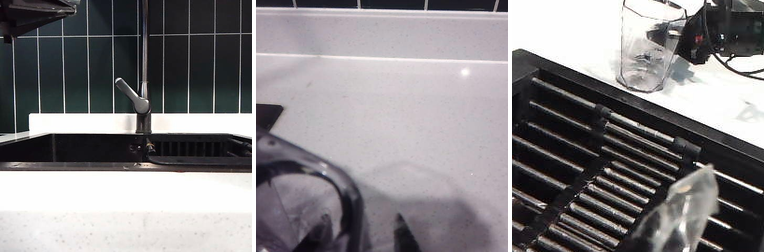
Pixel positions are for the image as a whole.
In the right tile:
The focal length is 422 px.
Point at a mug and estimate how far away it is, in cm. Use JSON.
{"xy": [648, 44], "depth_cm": 48.6}
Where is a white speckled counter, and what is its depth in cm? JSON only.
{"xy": [526, 18], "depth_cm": 63.0}
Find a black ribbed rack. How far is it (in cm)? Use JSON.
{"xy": [554, 166], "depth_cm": 47.3}
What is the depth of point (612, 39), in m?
0.64
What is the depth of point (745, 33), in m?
0.53
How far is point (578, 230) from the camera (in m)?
0.40
